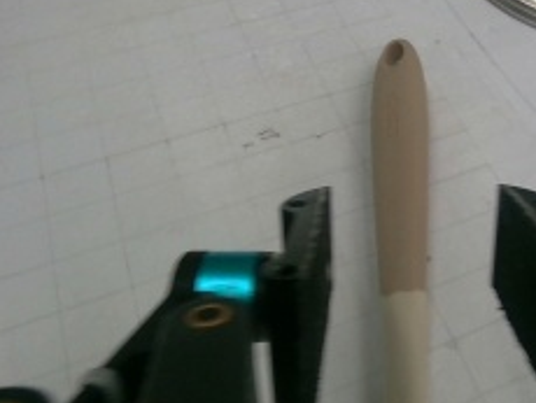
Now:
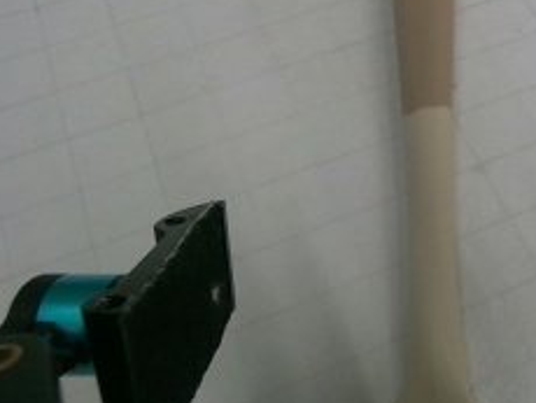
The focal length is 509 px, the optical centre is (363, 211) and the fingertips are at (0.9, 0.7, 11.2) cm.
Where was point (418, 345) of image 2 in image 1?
out of view
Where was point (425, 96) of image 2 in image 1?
[401, 279]
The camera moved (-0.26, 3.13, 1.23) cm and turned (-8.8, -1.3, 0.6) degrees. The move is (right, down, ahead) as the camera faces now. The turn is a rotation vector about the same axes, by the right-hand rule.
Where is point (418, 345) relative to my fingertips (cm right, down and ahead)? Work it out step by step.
In image 1: out of view, so can't triangulate
Depth by eye ≈ 14.0 cm
Right of the camera = (x - centre x) · depth / focal length = (418 - 363) · 14.0 / 509 = 1.5 cm
Down from the camera = (y - centre y) · depth / focal length = (345 - 211) · 14.0 / 509 = 3.7 cm
Offset = (right, down, depth) - fingertips = (1.5, 3.7, 14.0) - (0.9, 0.7, 11.2) = (0.6, 3.0, 2.8) cm
Is that point where the fingertips would close? no
